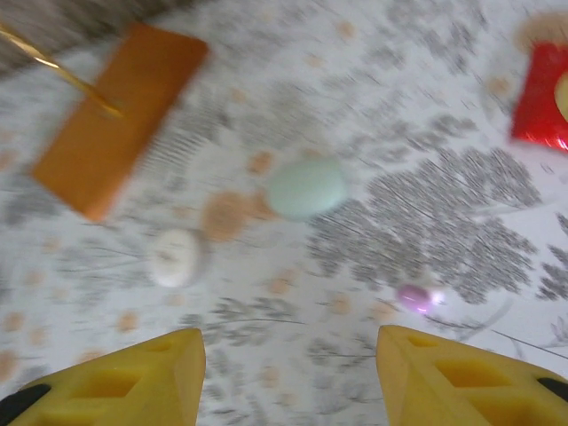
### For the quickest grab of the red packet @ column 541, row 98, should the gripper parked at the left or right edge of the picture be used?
right

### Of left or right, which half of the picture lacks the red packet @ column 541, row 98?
left

